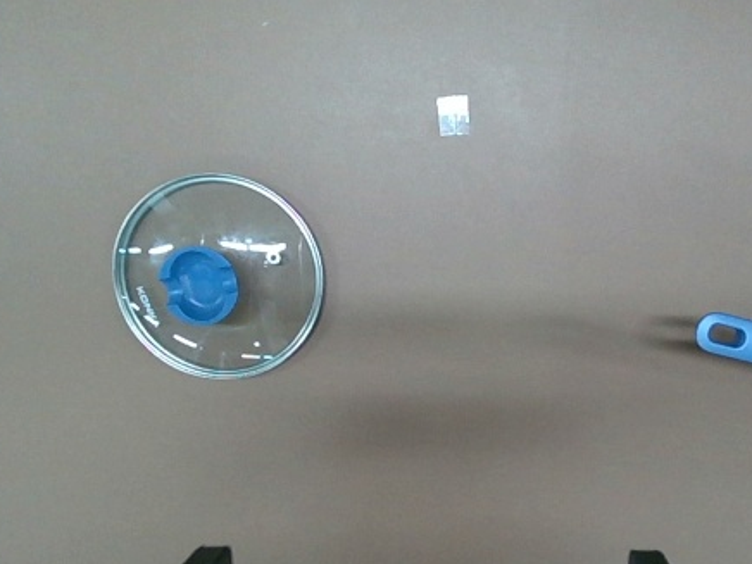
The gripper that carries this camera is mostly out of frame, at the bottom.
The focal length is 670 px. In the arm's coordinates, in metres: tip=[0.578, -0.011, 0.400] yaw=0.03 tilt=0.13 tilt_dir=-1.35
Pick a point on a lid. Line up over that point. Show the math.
Lid: pixel (218, 302)
Going straight down, the gripper lands at: (451, 281)
Error right in the picture ≈ -0.180 m
Error up in the picture ≈ -0.004 m
Picture right, in the arm's axes = (cos(yaw), sin(yaw)) = (cos(0.03), sin(0.03)) = (1.000, 0.030)
Picture up, in the arm's axes = (-sin(yaw), cos(yaw)) = (-0.030, 1.000)
Move = error right × picture right + error up × picture up = -0.180 × (1.000, 0.030) + (-0.004) × (-0.030, 1.000) = (-0.180, -0.009) m
New position = tip + move = (0.578, -0.011) + (-0.180, -0.009) = (0.398, -0.020) m
Length of the move = √((-0.180)² + (-0.009)²) = 0.180 m
Already lined up (within 0.02 m)? 0.180 ≥ 0.02, so no
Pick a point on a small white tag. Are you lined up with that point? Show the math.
Small white tag: pixel (454, 118)
Going straight down, the gripper lands at: (451, 281)
Error right in the picture ≈ 0.005 m
Error up in the picture ≈ 0.134 m
Picture right, in the arm's axes = (cos(yaw), sin(yaw)) = (cos(0.03), sin(0.03)) = (1.000, 0.030)
Picture up, in the arm's axes = (-sin(yaw), cos(yaw)) = (-0.030, 1.000)
Move = error right × picture right + error up × picture up = 0.005 × (1.000, 0.030) + 0.134 × (-0.030, 1.000) = (0.001, 0.134) m
New position = tip + move = (0.578, -0.011) + (0.001, 0.134) = (0.579, 0.123) m
Length of the move = √(0.001² + 0.134²) = 0.134 m
Lined up (within 0.02 m)? 0.134 ≥ 0.02, so no
